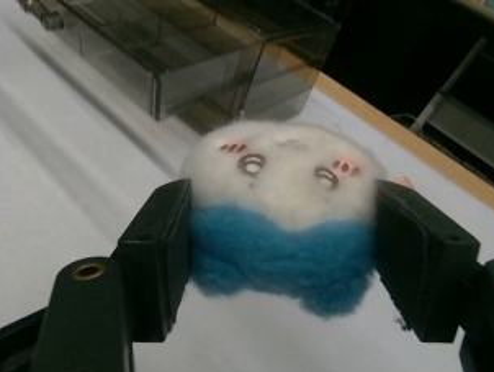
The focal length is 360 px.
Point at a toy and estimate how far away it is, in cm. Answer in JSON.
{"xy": [282, 215], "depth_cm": 8.1}
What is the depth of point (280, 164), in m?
0.088
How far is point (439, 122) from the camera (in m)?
1.564
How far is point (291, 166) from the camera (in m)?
0.088
